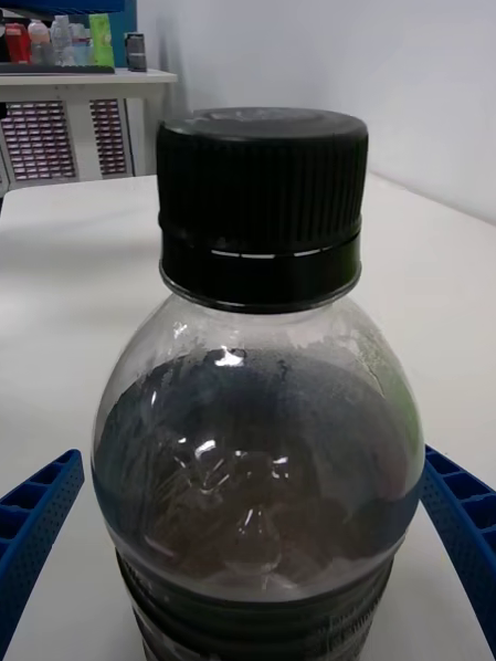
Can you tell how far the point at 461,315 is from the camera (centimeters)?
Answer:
Roughly 37.3 centimeters.
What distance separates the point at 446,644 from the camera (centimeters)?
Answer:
16.4 centimeters, roughly.
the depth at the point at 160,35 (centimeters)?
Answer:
Maybe 179.3 centimeters.
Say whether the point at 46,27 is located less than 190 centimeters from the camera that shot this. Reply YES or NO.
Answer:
YES
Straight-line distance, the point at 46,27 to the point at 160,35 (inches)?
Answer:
They're about 22.2 inches apart.
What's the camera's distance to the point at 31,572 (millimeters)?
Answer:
103 millimeters.
